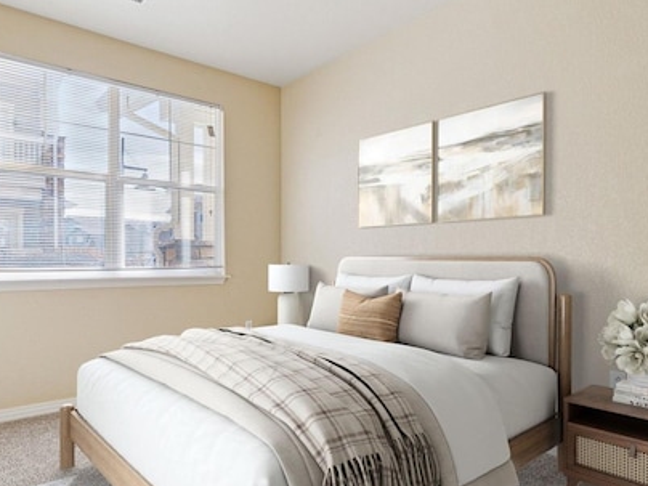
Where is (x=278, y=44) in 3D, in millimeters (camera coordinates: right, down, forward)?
(-371, -1577, 3820)

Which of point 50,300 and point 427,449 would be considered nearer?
point 427,449

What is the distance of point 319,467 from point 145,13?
325 centimetres

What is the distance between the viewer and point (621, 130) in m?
2.50

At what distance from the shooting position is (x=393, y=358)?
2090 mm

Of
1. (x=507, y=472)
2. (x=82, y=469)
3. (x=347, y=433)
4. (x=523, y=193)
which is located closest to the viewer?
(x=347, y=433)

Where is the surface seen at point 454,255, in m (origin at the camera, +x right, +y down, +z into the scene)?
(0.87, 0.09, 3.20)

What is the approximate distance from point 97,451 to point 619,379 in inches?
99.8

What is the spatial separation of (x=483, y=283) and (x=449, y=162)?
912 mm

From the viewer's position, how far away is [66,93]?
3.50 metres

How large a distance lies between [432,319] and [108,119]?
115 inches

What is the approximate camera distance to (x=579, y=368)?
8.58 ft

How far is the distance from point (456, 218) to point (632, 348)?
133cm

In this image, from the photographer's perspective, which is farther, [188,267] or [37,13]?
[188,267]

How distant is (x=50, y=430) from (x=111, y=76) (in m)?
2.62

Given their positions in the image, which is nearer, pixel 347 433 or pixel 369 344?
pixel 347 433

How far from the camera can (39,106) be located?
3369 mm

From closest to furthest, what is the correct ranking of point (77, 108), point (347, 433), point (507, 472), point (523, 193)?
point (347, 433)
point (507, 472)
point (523, 193)
point (77, 108)

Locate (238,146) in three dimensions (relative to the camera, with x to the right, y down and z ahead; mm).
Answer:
(-812, -895, 4442)

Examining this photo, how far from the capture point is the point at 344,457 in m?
1.32

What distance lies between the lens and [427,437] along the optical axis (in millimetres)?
1601

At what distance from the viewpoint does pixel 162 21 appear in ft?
11.3

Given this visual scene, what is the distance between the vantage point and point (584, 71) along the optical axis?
8.64 feet
